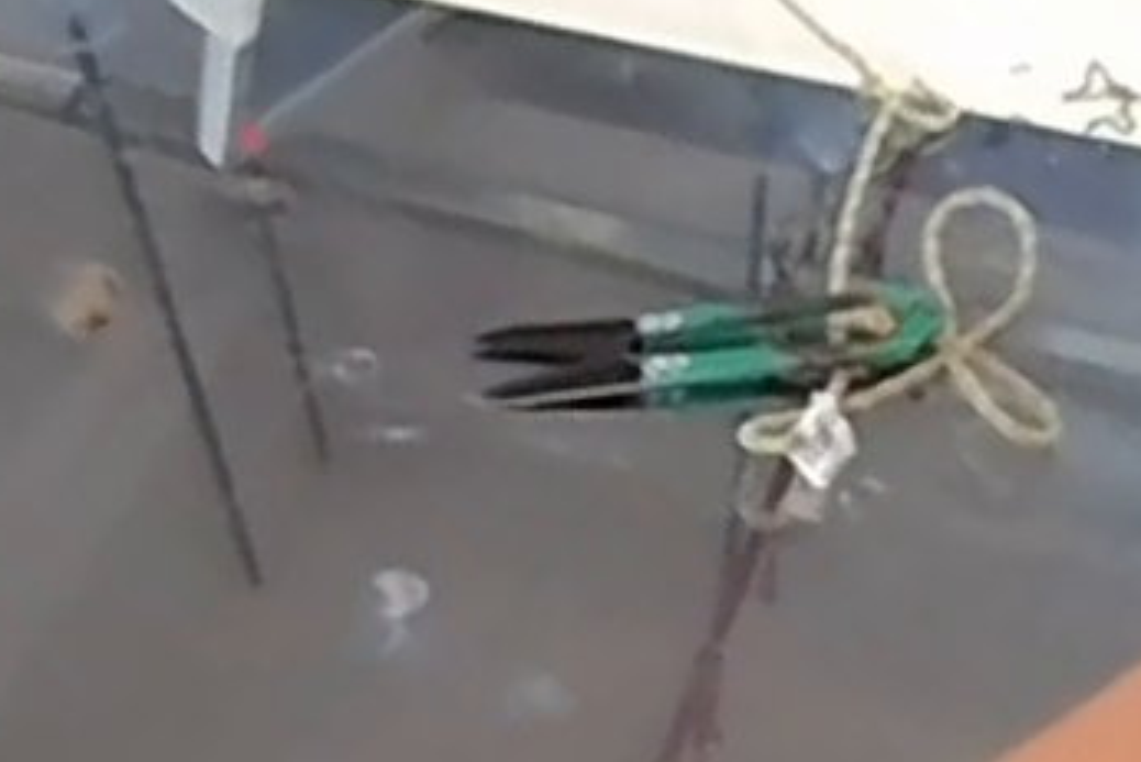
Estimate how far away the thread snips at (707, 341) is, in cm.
43.3
